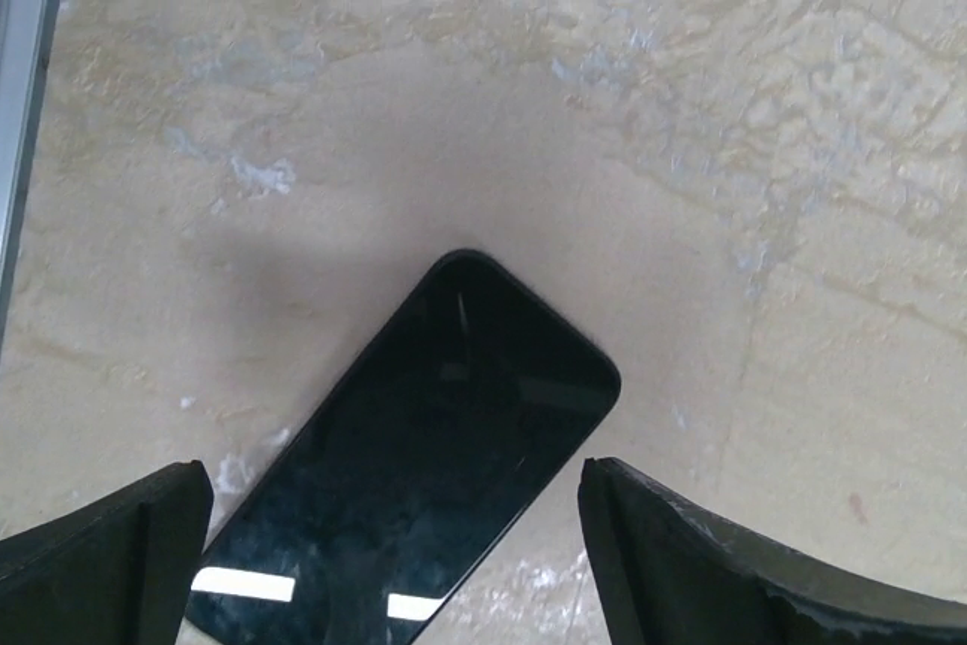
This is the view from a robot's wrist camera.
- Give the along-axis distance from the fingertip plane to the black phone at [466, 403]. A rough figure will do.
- Along the tool axis, the black phone sits beyond the tool tip by 44 mm.
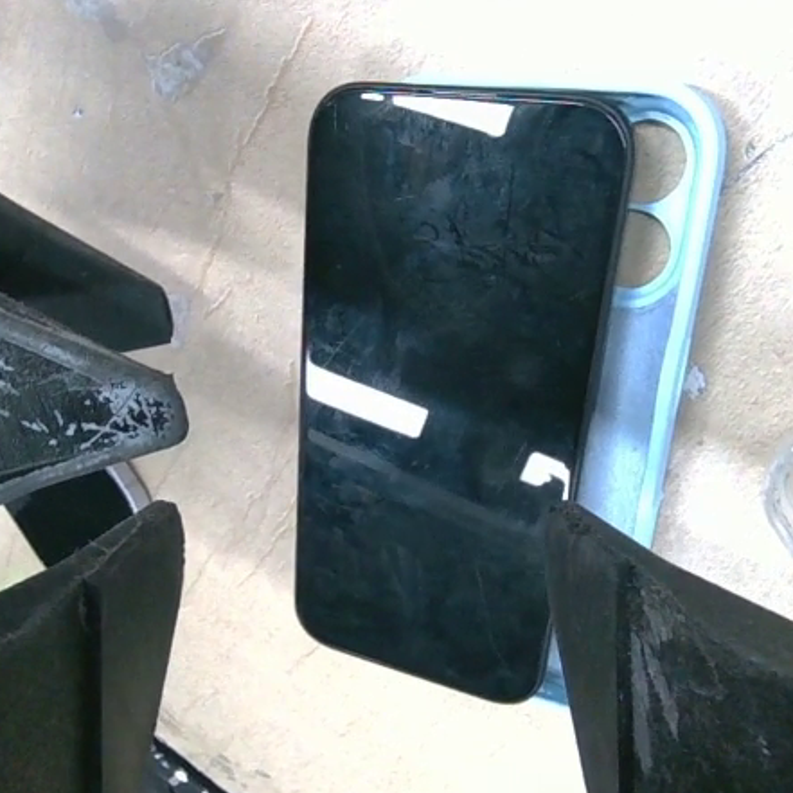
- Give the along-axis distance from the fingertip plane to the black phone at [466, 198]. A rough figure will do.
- Along the tool axis, the black phone at [466, 198] sits beyond the tool tip by 64 mm.
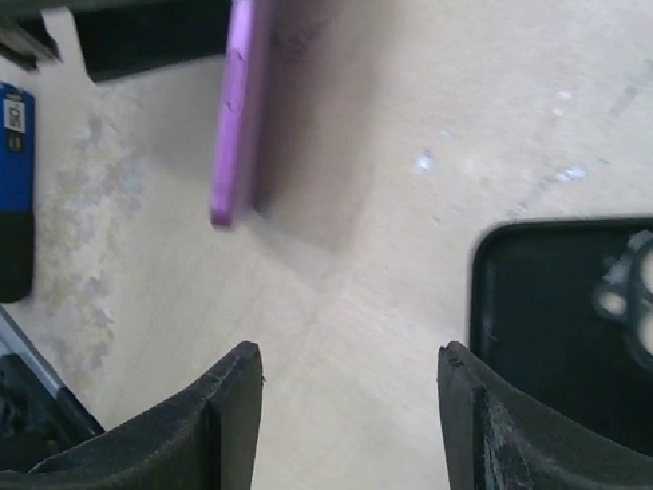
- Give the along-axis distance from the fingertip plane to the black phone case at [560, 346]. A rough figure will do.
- Along the tool axis, the black phone case sits beyond the tool tip by 21 mm.
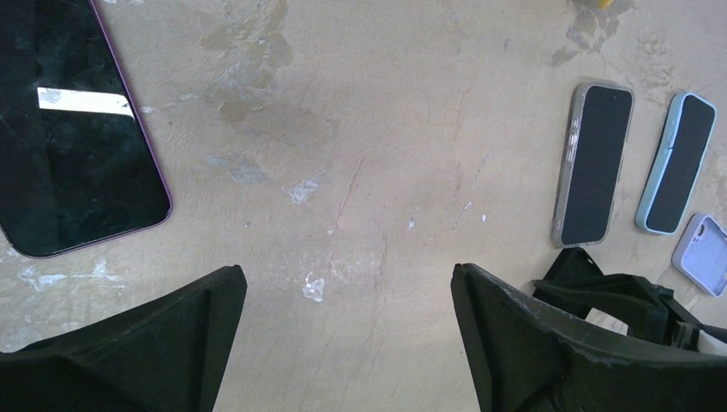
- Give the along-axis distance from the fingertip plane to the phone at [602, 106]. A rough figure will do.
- Along the tool axis, the phone at [602, 106] sits beyond the tool tip by 205 mm.
